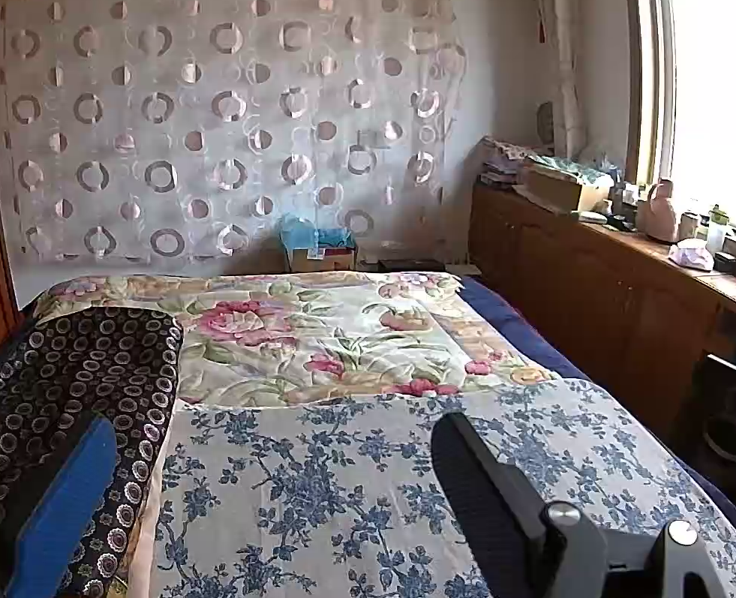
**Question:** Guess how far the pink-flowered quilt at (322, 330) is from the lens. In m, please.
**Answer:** around 1.2m

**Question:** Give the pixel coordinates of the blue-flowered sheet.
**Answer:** (344, 548)

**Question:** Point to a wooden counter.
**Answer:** (622, 262)

